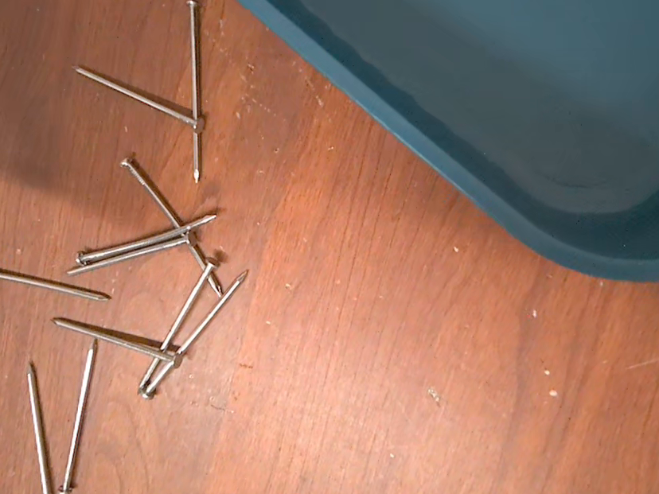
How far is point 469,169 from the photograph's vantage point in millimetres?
147

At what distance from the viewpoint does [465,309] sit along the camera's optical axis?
21.5cm

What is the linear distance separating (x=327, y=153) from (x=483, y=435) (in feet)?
0.410

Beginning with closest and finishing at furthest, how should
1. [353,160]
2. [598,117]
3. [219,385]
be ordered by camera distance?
[598,117] < [353,160] < [219,385]

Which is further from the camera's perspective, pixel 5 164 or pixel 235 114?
pixel 5 164

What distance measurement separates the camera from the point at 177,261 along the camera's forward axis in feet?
0.805

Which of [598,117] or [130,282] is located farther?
[130,282]

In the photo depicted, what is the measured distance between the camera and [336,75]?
0.154m

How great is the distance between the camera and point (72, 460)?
263mm

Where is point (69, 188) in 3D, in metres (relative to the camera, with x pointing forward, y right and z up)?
(0.256, -0.124, 0.026)

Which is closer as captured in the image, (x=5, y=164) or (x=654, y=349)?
(x=654, y=349)

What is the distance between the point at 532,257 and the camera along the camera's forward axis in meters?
0.208

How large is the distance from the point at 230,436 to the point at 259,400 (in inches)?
0.86

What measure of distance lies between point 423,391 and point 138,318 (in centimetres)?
13.3

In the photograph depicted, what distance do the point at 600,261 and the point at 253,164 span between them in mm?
145

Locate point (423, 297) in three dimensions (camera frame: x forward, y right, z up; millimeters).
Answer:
(220, 38, -19)

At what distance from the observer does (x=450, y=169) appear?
14.8 centimetres

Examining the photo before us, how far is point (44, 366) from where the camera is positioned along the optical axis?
0.870 ft

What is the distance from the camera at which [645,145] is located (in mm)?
192

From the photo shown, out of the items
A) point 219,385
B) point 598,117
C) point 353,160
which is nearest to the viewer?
point 598,117

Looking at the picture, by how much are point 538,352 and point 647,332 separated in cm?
3.9

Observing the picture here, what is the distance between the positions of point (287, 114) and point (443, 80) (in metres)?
0.066

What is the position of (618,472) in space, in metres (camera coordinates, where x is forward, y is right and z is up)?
(0.205, 0.110, -0.080)
